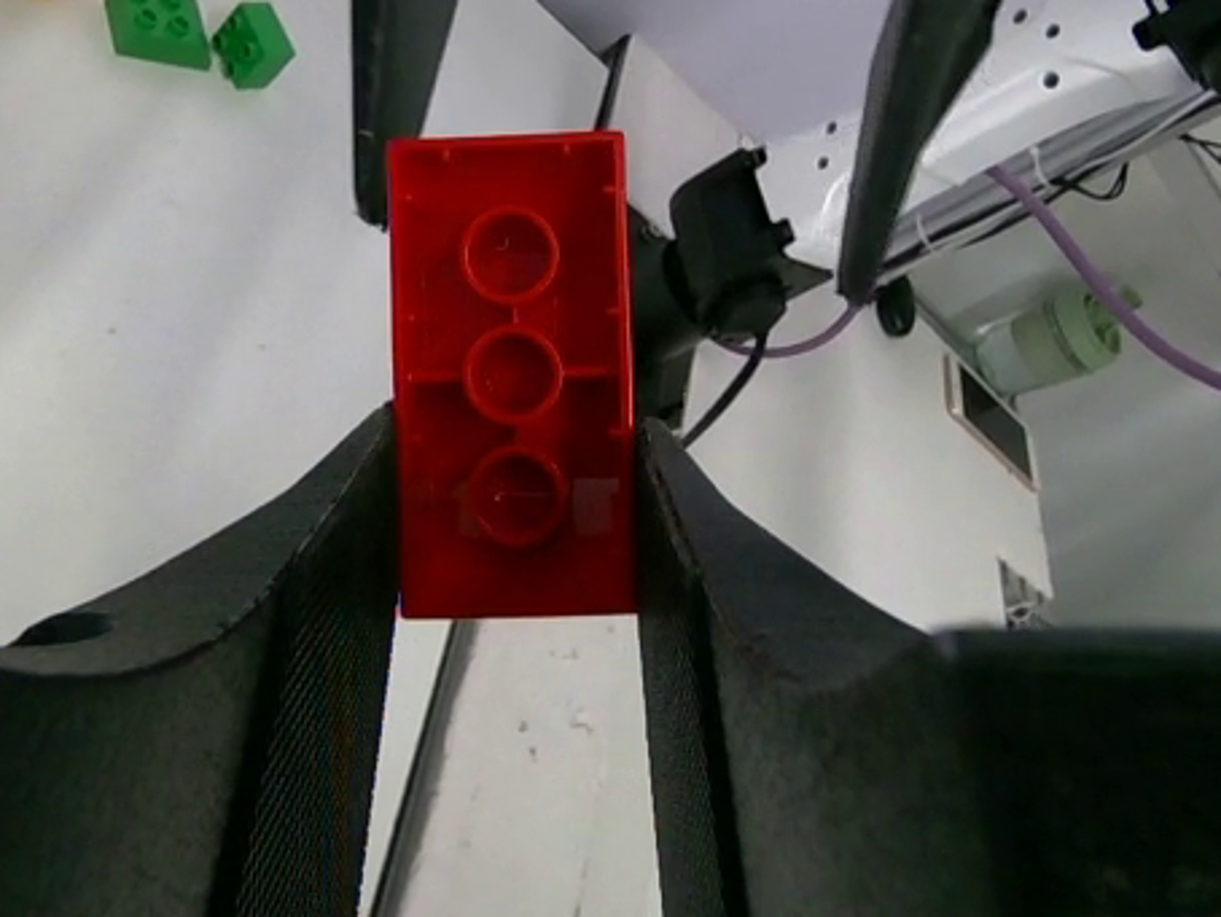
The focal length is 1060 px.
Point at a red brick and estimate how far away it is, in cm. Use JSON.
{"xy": [515, 332], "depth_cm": 13.6}
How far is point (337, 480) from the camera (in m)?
0.115
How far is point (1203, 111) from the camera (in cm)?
72.6
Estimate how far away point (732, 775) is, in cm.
6.0
